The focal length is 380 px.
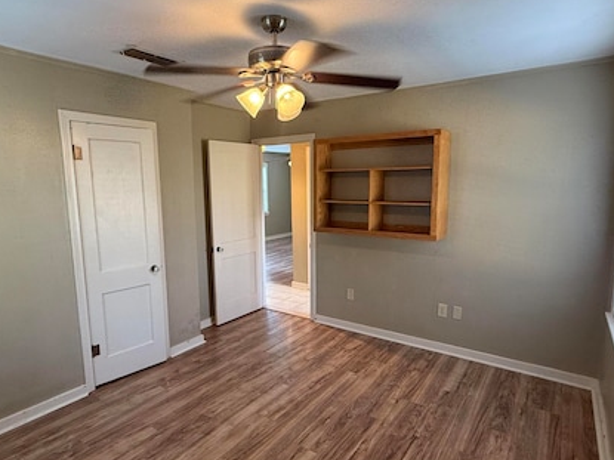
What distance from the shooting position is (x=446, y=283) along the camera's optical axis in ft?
11.6

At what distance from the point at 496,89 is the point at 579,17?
107 cm

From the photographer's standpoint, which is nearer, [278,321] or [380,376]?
[380,376]

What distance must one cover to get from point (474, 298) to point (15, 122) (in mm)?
3727

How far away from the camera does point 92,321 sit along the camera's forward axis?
2.90 meters

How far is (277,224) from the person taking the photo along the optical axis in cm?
1064

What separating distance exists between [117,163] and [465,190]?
2.90m

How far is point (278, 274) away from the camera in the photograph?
21.6 feet

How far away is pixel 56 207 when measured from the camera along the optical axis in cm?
265

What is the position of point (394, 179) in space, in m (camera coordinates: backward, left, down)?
(-3.74, -0.84, -0.48)

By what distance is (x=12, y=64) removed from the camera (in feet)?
7.88

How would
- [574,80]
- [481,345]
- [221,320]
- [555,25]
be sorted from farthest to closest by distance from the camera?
1. [221,320]
2. [481,345]
3. [574,80]
4. [555,25]

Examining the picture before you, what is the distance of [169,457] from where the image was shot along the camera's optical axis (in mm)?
2215

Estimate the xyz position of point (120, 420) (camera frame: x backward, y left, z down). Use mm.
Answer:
(-2565, 1291, 1320)

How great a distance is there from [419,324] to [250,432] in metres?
1.97

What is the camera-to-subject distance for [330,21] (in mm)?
2052

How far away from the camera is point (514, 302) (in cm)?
323

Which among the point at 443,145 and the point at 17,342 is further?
the point at 443,145

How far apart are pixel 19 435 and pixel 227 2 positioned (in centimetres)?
290

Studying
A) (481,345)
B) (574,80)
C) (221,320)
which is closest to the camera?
(574,80)

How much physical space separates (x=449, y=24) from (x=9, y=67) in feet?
8.76

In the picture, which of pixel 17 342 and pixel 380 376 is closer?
pixel 17 342

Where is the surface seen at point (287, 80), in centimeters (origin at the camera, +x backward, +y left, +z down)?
(-231, 12, -89)
